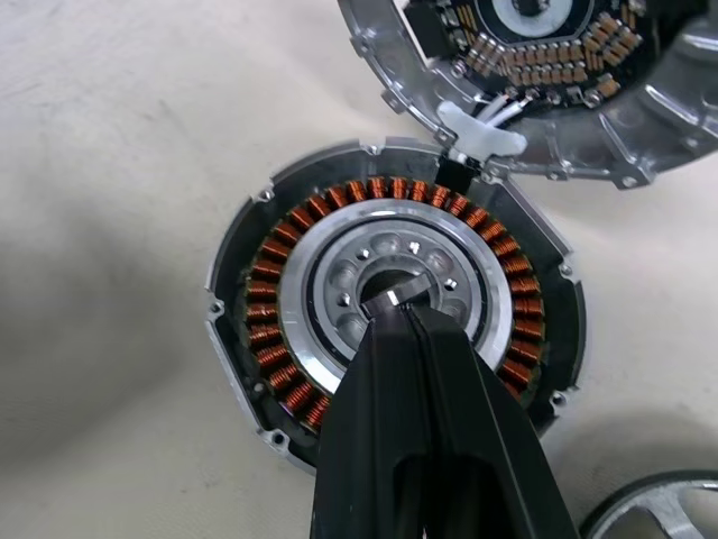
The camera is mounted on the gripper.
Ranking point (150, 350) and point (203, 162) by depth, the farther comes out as point (203, 162).
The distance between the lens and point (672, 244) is 0.153 m.
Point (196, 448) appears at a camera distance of 0.119 m.
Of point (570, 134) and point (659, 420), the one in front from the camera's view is point (570, 134).
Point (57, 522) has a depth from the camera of 0.110 m.
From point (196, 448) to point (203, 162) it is 0.097 m.
